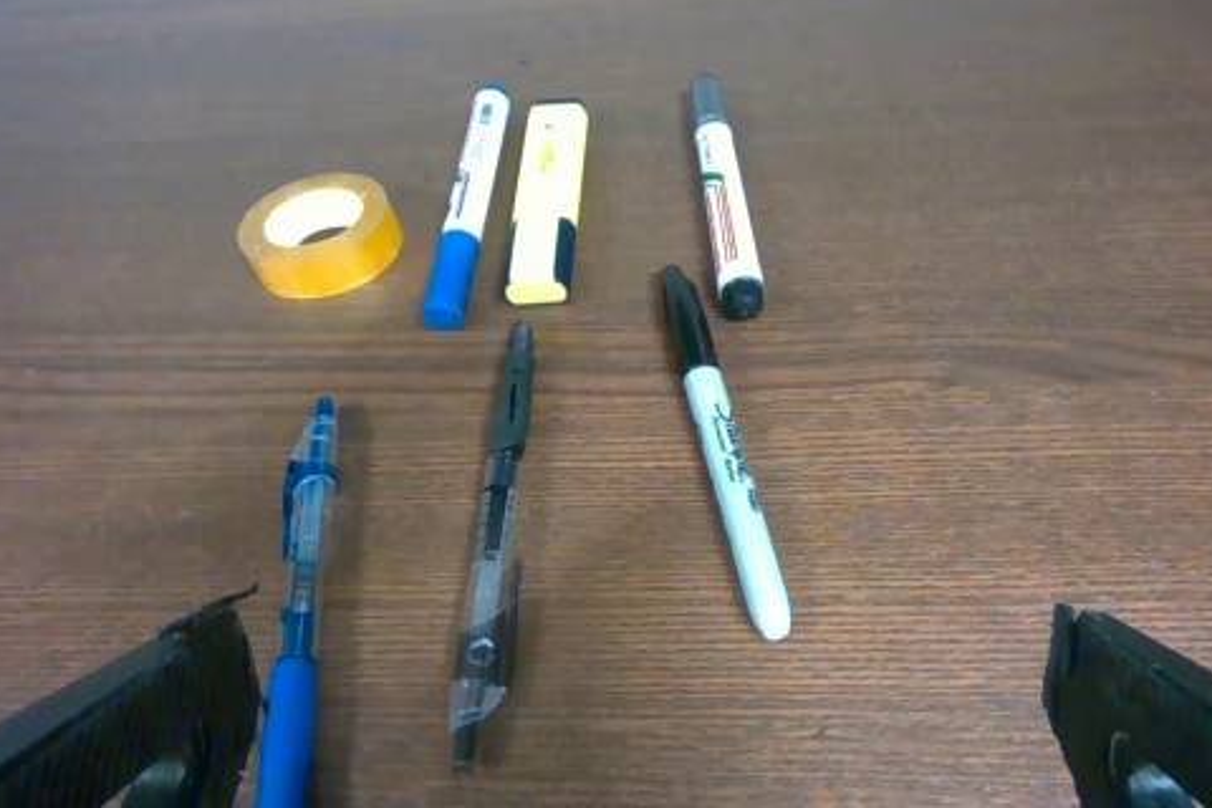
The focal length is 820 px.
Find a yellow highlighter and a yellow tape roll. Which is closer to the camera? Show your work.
Yellow highlighter: at (556, 117), depth ≈ 35.2 cm
Yellow tape roll: at (326, 266), depth ≈ 30.4 cm
Compare the depths: 30.4 < 35.2
Closer to the camera: yellow tape roll
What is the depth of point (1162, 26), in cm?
39.5
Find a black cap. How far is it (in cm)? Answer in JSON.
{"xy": [685, 316], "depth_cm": 28.0}
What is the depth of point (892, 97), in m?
0.371
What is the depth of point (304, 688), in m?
0.208
